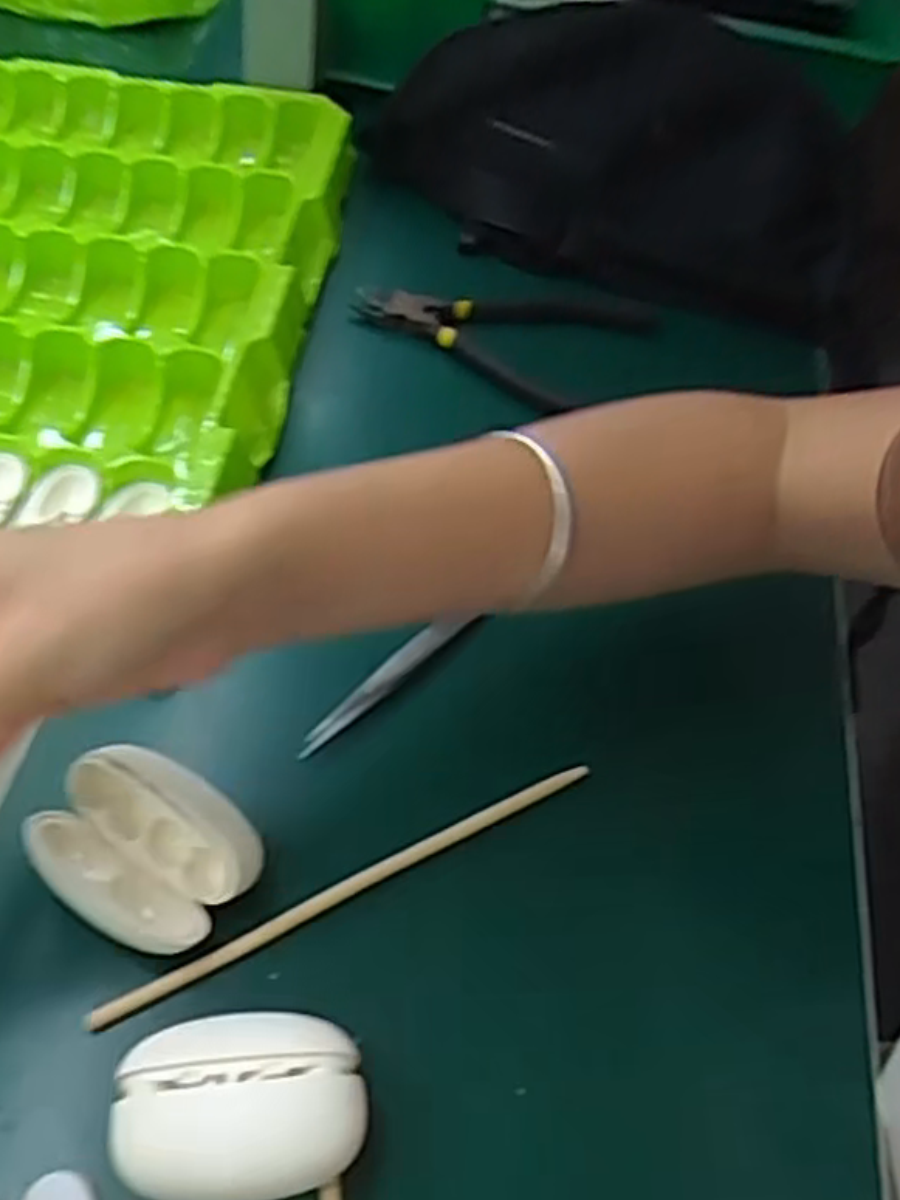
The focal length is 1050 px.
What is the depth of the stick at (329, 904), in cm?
34.9
